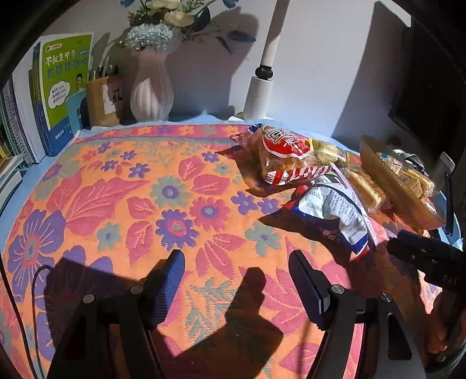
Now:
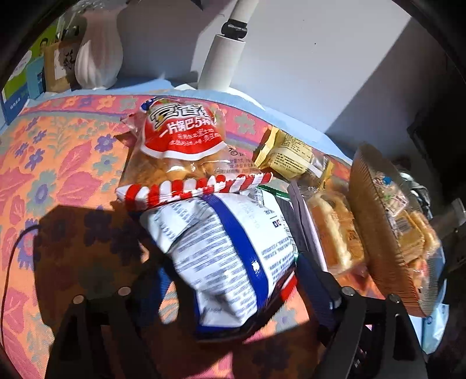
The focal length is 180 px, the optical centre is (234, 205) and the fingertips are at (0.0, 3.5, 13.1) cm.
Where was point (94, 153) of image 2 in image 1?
[206, 163]
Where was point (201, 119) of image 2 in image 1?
[297, 138]
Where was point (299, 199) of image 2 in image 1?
[340, 174]
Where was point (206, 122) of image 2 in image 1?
[299, 139]
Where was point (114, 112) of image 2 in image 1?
[200, 137]
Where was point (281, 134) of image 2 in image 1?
[315, 142]
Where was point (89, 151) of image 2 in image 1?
[201, 162]
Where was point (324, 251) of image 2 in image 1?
[363, 196]
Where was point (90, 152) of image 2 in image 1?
[202, 162]
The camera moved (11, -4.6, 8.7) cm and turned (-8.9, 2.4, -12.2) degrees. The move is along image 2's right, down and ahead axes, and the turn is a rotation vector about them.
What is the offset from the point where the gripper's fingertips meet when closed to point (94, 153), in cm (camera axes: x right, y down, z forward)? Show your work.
In image 1: (206, 163)
Lens distortion: too large to triangulate
Depth by eye: about 13.2 cm
Right of the camera: about -13.8 cm
Down from the camera: about -5.2 cm
Offset = (right, down, depth) - fingertips = (-13.8, -5.2, 13.2) - (0.0, 3.5, 13.1) = (-13.8, -8.7, 0.1) cm
Is that point where the fingertips would close? no
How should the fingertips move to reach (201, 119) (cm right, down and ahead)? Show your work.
In image 1: (297, 138)
Lens distortion: too large to triangulate
Depth by eye: about 11.1 cm
Right of the camera: about -2.2 cm
Down from the camera: about -5.8 cm
Offset = (right, down, depth) - fingertips = (-2.2, -5.8, 11.1) - (0.0, 3.5, 13.1) = (-2.2, -9.3, -2.0) cm
Is that point where the fingertips would close? no
